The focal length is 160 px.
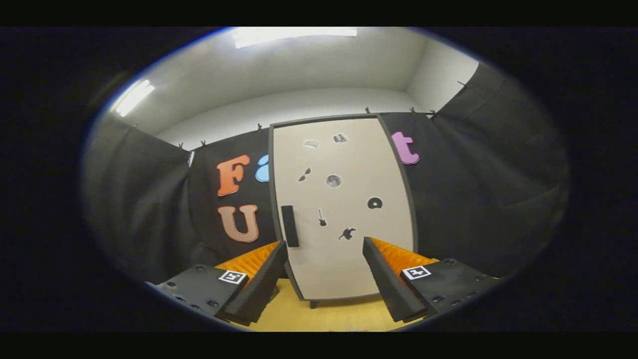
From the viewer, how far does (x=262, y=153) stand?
1.02m

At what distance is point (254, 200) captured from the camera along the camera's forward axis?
0.93 meters

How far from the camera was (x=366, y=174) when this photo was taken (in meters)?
0.47

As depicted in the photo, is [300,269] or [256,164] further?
[256,164]

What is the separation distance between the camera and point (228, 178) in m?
0.98

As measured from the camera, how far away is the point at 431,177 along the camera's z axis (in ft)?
3.03

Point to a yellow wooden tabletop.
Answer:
(319, 314)

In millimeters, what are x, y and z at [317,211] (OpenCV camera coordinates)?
(-16, 81, 453)

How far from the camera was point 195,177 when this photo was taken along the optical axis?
1.01 metres

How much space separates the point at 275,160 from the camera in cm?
50.1

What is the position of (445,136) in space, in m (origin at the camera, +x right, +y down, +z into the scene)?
(0.994, -0.462, 0.992)

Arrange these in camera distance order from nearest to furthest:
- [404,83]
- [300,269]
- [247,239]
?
1. [300,269]
2. [247,239]
3. [404,83]

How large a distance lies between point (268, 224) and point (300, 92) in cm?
223.0

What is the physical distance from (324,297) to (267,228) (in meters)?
0.59

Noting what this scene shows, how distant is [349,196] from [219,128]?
2.33 metres

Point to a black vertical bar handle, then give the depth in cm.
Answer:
[290,226], 42.9 cm

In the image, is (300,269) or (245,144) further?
(245,144)

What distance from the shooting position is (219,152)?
1.07m

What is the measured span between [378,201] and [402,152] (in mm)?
721
